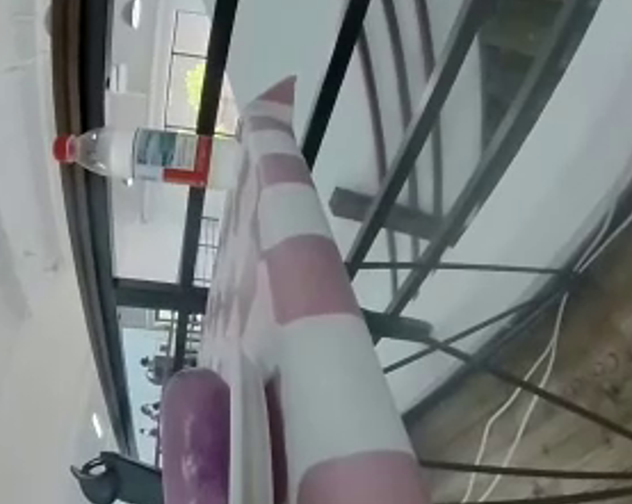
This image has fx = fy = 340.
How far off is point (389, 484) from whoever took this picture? ~10.4 cm
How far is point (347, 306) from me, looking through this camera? ~16.6 cm
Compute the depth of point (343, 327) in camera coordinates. ~15.2 cm
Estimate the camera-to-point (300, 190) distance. ~26.9 cm
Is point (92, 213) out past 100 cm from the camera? nope
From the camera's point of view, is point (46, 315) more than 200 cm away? yep
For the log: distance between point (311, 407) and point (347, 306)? ~5.6 cm
